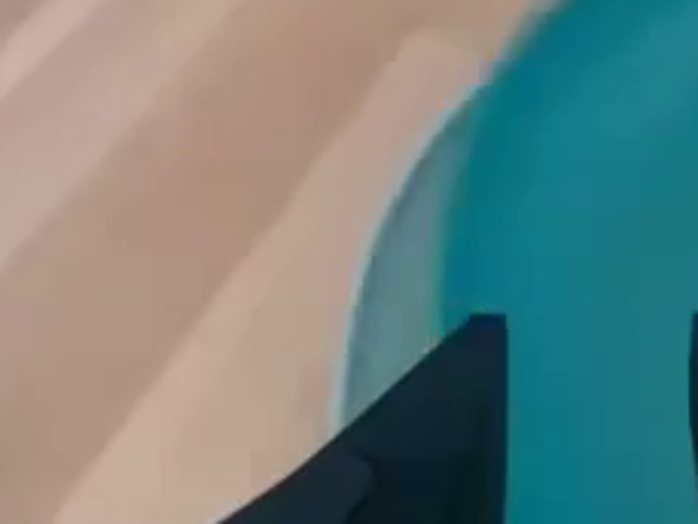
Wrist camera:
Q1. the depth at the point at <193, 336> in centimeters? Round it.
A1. 24 cm

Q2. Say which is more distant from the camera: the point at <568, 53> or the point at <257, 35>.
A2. the point at <257, 35>

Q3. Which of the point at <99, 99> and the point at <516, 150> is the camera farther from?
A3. the point at <99, 99>

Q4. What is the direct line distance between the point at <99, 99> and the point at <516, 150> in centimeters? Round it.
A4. 12 cm

